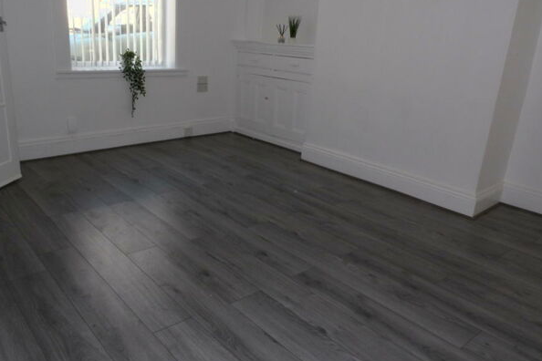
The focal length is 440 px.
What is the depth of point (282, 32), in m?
4.696
